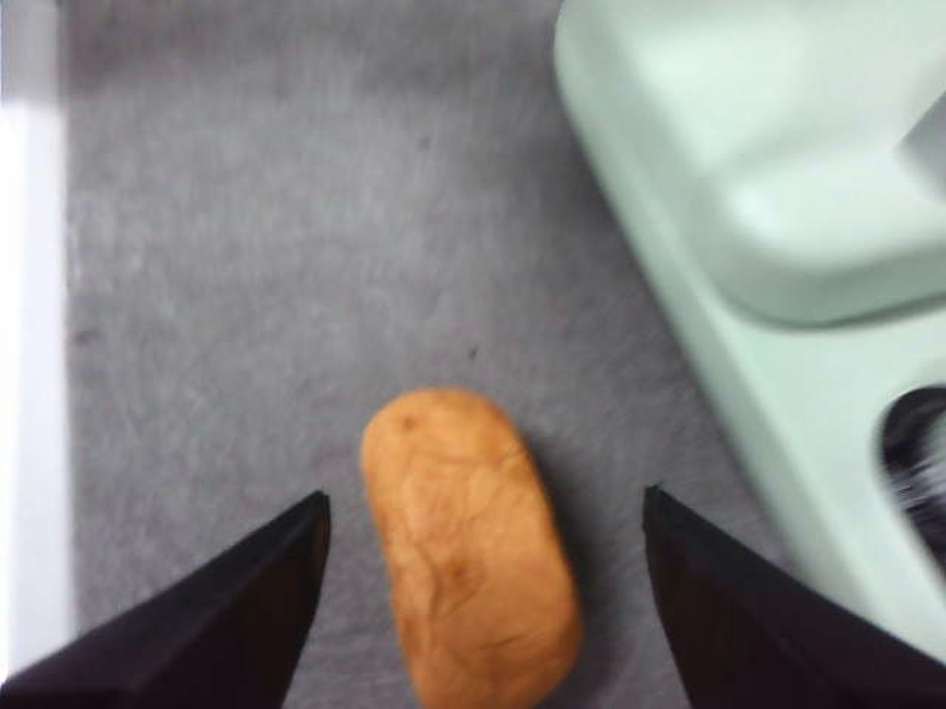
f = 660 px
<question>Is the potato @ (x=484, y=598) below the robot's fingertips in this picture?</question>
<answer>Yes.</answer>
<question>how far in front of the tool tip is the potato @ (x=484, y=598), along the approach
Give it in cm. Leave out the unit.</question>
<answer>3</answer>
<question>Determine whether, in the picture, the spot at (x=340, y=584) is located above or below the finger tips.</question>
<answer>Below.</answer>
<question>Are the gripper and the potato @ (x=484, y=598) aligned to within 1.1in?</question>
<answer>No.</answer>
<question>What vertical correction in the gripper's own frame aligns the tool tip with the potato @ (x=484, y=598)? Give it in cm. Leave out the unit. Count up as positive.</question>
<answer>-4</answer>
